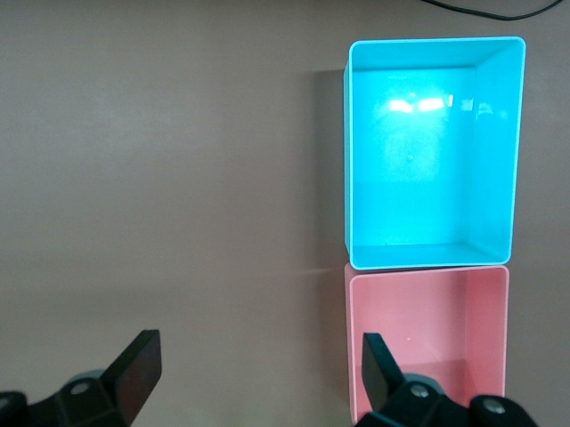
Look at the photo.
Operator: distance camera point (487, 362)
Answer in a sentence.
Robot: From where the picture was taken, point (487, 362) is about 0.575m away.
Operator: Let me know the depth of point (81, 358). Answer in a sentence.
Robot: The estimated depth of point (81, 358) from the camera is 0.630m.
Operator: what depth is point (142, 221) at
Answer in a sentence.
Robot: Looking through the camera, point (142, 221) is about 0.595m away.
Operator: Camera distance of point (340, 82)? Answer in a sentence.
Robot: From the lens, point (340, 82) is about 0.565m away.
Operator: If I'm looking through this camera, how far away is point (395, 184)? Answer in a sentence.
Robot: The distance from the camera to point (395, 184) is 0.590m.
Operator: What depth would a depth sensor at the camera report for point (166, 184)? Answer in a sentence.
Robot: Point (166, 184) is at a depth of 0.586m.
